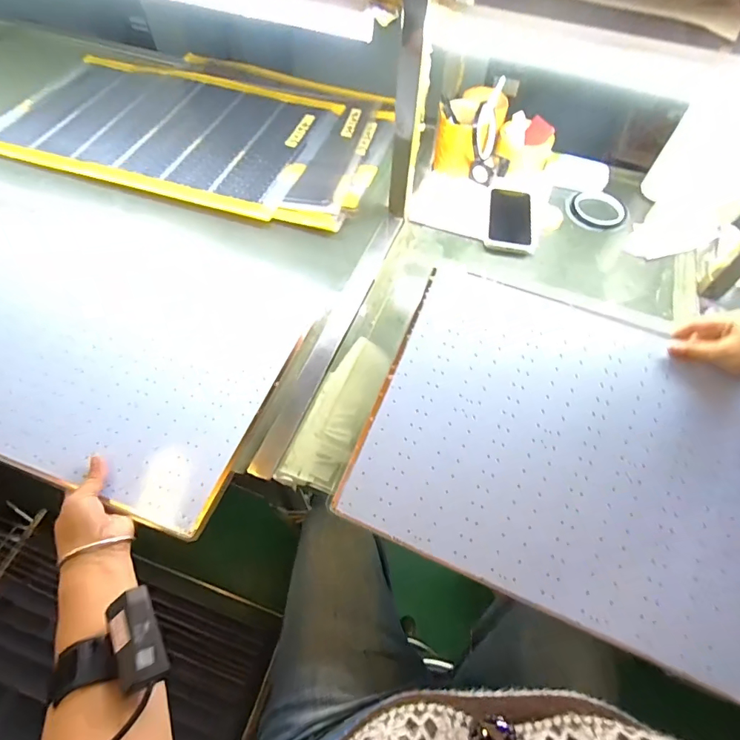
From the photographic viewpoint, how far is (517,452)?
1.613 ft

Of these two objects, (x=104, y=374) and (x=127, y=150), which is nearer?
(x=104, y=374)

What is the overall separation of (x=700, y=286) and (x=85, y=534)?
0.868 m

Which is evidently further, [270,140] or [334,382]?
[270,140]

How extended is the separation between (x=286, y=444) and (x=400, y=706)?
1.001 feet

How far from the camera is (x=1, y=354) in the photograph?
56.6 cm

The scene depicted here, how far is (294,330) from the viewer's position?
600 mm

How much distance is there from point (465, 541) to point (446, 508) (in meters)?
0.039

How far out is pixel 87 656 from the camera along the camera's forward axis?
13.56 inches

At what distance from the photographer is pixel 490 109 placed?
710 mm

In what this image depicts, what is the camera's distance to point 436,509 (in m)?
0.479

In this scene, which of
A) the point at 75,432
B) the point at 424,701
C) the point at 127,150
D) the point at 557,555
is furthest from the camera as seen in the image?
the point at 127,150

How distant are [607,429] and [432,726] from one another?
367 millimetres

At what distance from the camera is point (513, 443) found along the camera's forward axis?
1.624ft

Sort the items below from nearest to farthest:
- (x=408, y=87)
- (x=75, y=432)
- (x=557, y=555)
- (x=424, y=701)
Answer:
(x=424, y=701) → (x=557, y=555) → (x=75, y=432) → (x=408, y=87)

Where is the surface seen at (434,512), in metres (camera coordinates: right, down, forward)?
(0.072, 0.158, 0.477)

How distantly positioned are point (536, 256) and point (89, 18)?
7.252 ft

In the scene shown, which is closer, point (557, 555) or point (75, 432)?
point (557, 555)

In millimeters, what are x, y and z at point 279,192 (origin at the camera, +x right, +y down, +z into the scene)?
(-156, -307, 743)

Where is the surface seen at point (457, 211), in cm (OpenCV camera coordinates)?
(15.1, -27.2, 74.0)

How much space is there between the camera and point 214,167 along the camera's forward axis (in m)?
0.769

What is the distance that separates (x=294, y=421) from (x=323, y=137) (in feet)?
1.926

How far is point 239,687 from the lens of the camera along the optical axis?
70.2 cm
